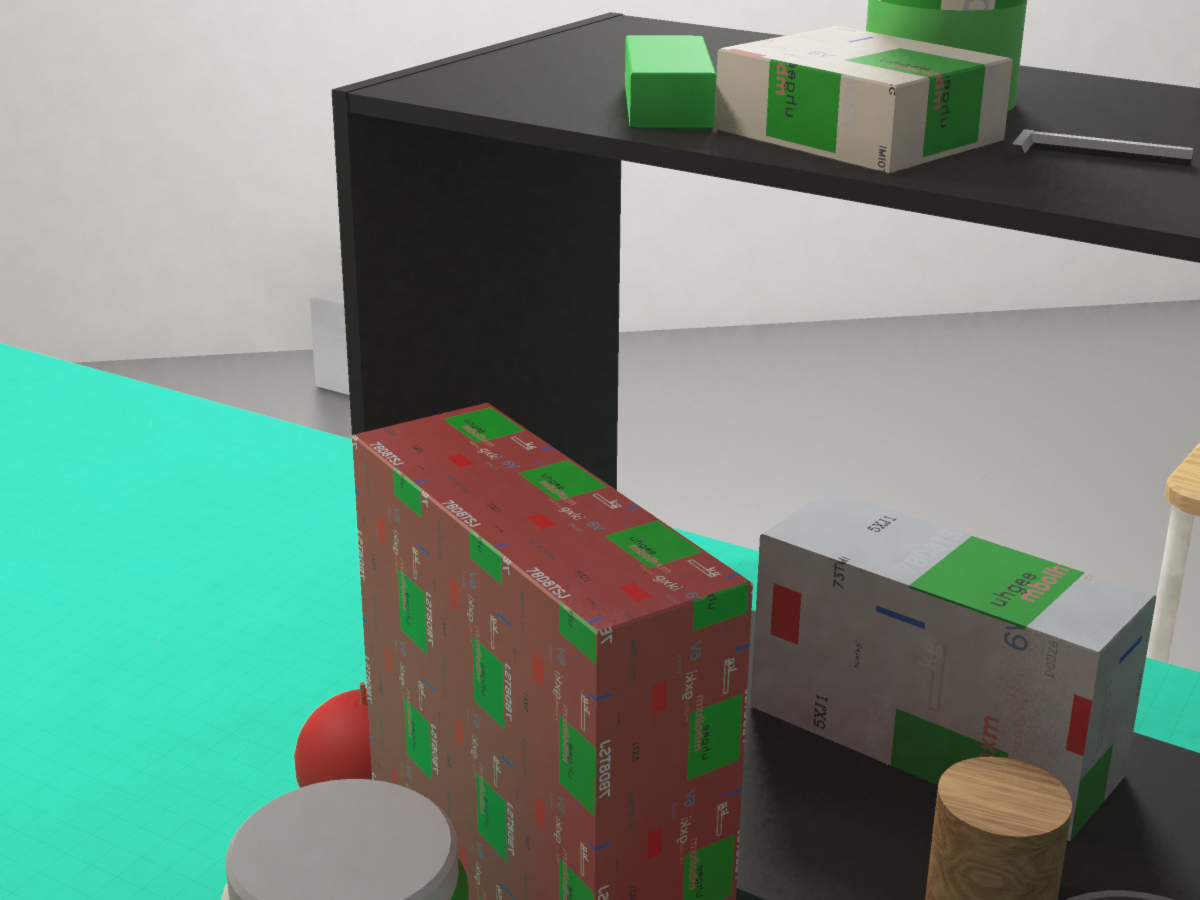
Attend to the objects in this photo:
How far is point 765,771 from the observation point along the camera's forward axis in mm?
770

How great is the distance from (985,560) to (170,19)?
293.6 cm

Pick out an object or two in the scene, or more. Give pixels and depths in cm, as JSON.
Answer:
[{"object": "hex key", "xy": [1099, 148], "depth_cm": 57.8}, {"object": "block", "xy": [669, 82], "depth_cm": 60.3}]

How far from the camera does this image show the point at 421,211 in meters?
0.717

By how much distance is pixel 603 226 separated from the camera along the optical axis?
0.847 m

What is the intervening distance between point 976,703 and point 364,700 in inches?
10.55

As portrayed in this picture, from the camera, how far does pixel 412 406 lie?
74.5 cm

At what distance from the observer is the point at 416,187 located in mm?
710

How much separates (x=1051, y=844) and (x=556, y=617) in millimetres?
251

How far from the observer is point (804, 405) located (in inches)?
134.96

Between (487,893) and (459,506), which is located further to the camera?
(487,893)

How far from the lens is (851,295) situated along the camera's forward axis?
386.7 centimetres

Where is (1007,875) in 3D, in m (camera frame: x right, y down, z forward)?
(0.157, 0.164, 0.643)

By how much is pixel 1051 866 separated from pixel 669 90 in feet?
1.088

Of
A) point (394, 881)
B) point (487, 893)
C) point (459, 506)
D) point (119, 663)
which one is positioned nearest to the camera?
point (394, 881)

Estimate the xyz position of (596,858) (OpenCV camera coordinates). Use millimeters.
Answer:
(-1, 129, 524)

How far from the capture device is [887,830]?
28.78 inches

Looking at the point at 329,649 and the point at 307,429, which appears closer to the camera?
the point at 329,649
